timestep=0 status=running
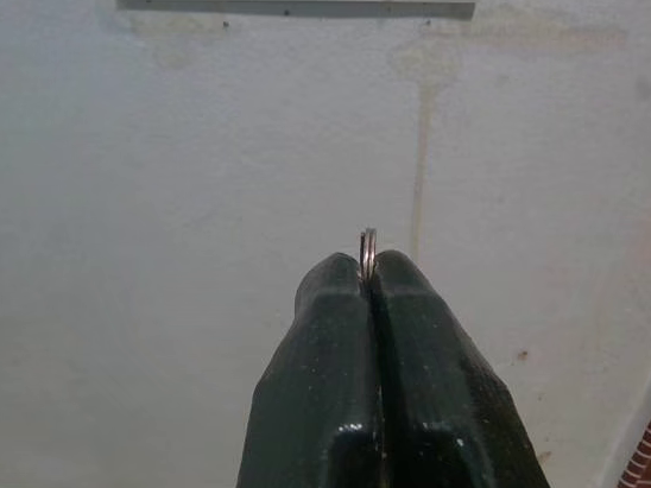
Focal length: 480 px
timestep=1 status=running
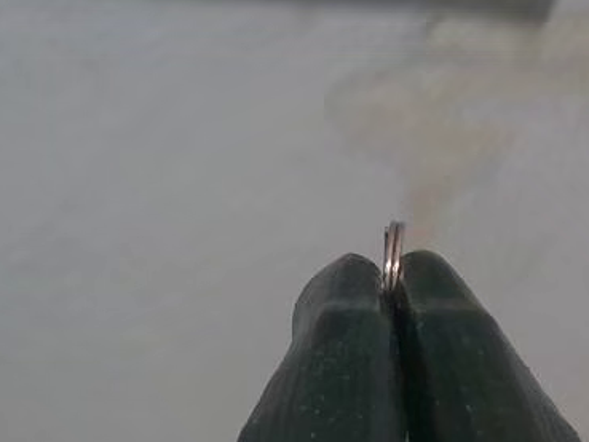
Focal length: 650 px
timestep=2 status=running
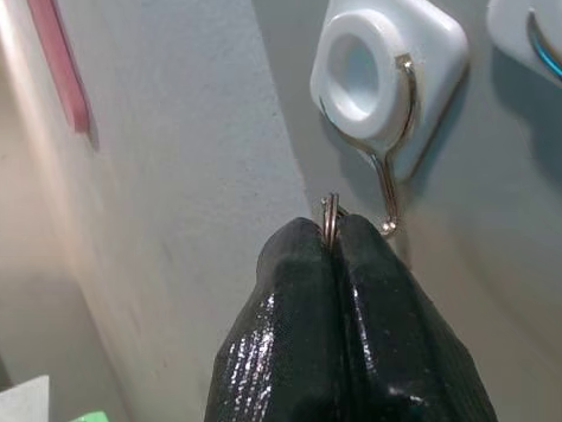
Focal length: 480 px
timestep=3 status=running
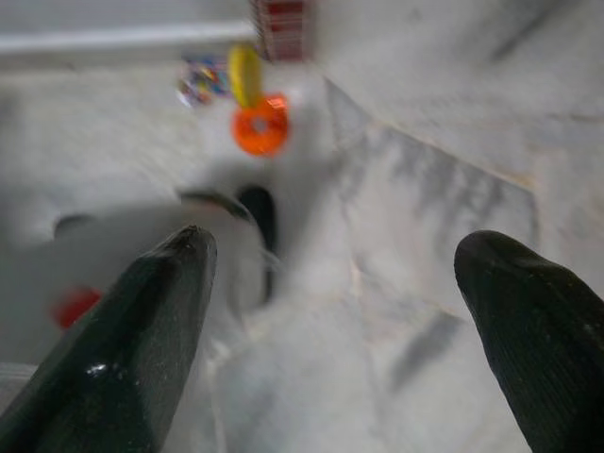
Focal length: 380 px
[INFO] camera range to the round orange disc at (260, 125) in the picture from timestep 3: 58.7 cm
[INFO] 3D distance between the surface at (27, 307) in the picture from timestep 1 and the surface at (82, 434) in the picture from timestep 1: 8.8 cm
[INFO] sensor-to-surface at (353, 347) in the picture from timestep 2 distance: 6.5 cm
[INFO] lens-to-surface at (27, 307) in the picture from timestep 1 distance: 33.4 cm
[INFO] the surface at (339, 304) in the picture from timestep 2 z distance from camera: 7.2 cm
